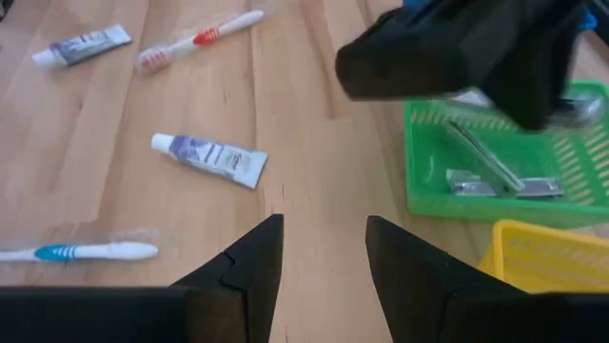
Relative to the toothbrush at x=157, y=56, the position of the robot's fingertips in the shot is lower.
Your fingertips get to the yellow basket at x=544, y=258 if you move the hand 0.14 m right, 0.06 m down and 0.07 m forward.
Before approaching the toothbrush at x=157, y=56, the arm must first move 0.17 m left and 0.06 m up.
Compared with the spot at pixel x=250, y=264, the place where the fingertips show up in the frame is higher.
